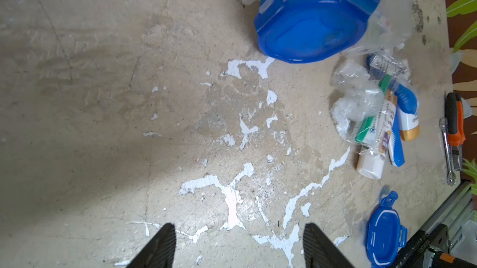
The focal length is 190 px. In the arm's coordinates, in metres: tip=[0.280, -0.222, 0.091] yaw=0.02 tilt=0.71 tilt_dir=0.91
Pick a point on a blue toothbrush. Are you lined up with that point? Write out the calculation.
Blue toothbrush: pixel (397, 144)
Spot straight below the gripper: (197, 194)
Error right in the image ≈ 0.324 m
Error up in the image ≈ 0.036 m
Image right, in the arm's axes = (cos(yaw), sin(yaw)) = (cos(0.02), sin(0.02)) = (1.000, 0.020)
Image up, in the arm's axes = (-sin(yaw), cos(yaw)) = (-0.020, 1.000)
Move = error right × image right + error up × image up = 0.324 × (1.000, 0.020) + 0.036 × (-0.020, 1.000) = (0.323, 0.042) m
New position = tip + move = (0.280, -0.222) + (0.323, 0.042) = (0.603, -0.180) m
Distance to move = √(0.323² + 0.042²) = 0.326 m
Lined up (within 0.02 m)? 0.326 ≥ 0.02, so no
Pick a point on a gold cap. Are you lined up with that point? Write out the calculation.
Gold cap: pixel (410, 133)
Spot straight below the gripper: (197, 194)
Error right in the image ≈ 0.335 m
Error up in the image ≈ 0.051 m
Image right, in the arm's axes = (cos(yaw), sin(yaw)) = (cos(0.02), sin(0.02)) = (1.000, 0.020)
Image up, in the arm's axes = (-sin(yaw), cos(yaw)) = (-0.020, 1.000)
Move = error right × image right + error up × image up = 0.335 × (1.000, 0.020) + 0.051 × (-0.020, 1.000) = (0.334, 0.058) m
New position = tip + move = (0.280, -0.222) + (0.334, 0.058) = (0.614, -0.164) m
Distance to move = √(0.334² + 0.058²) = 0.339 m
Lined up (within 0.02 m)? 0.339 ≥ 0.02, so no
